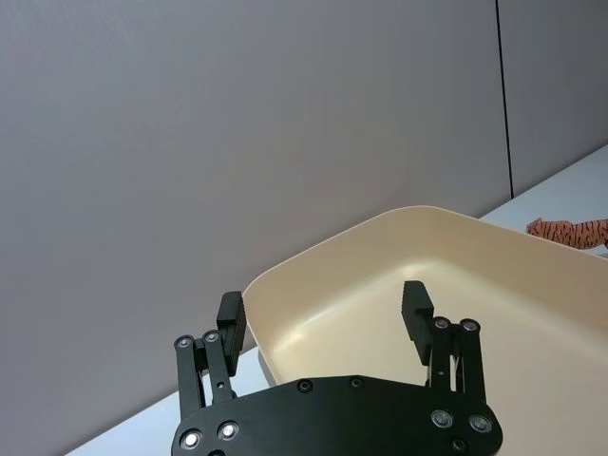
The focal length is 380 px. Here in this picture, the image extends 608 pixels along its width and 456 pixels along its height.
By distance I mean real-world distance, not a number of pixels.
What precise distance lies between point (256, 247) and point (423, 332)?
25.9 cm

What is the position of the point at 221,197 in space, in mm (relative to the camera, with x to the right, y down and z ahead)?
(-82, -24, 365)

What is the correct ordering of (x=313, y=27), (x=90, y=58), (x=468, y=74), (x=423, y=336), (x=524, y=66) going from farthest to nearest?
(x=524, y=66) > (x=468, y=74) > (x=313, y=27) > (x=90, y=58) > (x=423, y=336)

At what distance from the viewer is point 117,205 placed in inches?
12.82

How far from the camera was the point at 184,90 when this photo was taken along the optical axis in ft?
1.068

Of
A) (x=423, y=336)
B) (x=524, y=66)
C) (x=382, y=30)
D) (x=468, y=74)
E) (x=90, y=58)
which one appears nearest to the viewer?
(x=423, y=336)

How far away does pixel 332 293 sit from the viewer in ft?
1.411

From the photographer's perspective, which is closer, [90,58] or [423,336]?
[423,336]

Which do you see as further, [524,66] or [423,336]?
[524,66]

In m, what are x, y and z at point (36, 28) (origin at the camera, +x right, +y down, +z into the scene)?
(-0.197, -0.141, 0.271)

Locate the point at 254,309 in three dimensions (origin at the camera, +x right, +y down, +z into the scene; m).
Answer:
(-0.051, 0.086, 0.370)

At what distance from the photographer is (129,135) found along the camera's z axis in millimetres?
315

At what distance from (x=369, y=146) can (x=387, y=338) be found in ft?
0.685

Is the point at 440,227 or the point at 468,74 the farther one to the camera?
the point at 468,74

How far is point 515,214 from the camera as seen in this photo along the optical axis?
1.678ft

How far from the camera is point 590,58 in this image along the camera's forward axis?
0.552 m

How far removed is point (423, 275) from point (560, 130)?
0.348m

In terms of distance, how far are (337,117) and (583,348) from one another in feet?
0.995

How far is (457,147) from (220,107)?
311 mm

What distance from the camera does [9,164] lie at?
0.284 meters

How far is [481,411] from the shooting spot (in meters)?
0.114

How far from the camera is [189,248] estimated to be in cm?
36.5

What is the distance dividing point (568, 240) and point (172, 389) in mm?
440
